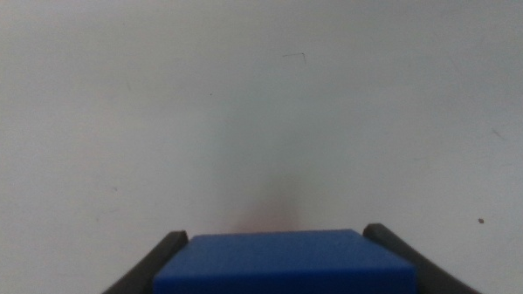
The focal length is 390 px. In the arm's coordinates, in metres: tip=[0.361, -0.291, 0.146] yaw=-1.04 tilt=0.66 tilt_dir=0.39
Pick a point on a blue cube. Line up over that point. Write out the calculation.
Blue cube: at (285, 270)
Where the gripper would land: (283, 253)
Gap right in the image ≈ -0.004 m
Gap up in the image ≈ -0.005 m
Image right, in the arm's axes = (cos(yaw), sin(yaw)) = (cos(-1.04), sin(-1.04)) = (0.506, -0.862)
Image up, in the arm's axes = (-sin(yaw), cos(yaw)) = (0.862, 0.506)
Move = gap right × image right + gap up × image up = -0.004 × (0.506, -0.862) + (-0.005) × (0.862, 0.506) = (-0.006, 0.001) m
Target = tip + move = (0.361, -0.291) + (-0.006, 0.001) = (0.355, -0.290) m
Distance to move = √((-0.006)² + 0.001²) = 0.006 m
Lined up to begin with (within 0.02 m)? 0.006 < 0.02, so yes
